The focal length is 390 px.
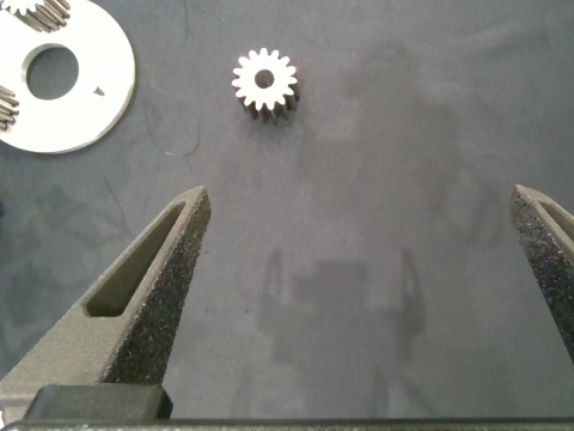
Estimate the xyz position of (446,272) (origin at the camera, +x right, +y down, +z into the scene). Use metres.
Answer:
(0.128, 0.046, 0.300)

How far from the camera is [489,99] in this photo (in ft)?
1.02

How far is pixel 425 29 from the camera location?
322 mm

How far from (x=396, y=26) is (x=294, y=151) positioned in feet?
0.46

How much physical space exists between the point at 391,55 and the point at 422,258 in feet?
0.57

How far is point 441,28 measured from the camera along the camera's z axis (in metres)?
0.32

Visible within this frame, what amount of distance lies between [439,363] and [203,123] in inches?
10.76

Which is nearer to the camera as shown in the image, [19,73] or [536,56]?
[536,56]

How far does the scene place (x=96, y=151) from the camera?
343 millimetres

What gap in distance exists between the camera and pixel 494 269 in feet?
0.97

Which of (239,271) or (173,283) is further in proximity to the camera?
(239,271)

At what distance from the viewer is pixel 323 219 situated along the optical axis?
315 mm

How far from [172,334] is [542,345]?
305 mm

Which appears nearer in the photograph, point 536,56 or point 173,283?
point 173,283

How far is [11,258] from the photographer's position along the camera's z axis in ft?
1.12

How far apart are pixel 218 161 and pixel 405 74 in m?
0.17

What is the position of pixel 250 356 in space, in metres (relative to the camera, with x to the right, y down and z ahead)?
(-0.028, 0.112, 0.311)

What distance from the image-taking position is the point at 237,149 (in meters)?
0.33

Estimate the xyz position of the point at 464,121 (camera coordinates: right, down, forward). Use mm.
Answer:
(148, -78, 310)

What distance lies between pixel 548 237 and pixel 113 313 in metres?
0.11

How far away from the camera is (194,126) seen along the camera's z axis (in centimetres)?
33.5

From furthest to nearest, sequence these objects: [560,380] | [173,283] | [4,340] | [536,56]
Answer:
1. [4,340]
2. [536,56]
3. [560,380]
4. [173,283]

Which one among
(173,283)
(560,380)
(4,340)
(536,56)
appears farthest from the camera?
(4,340)
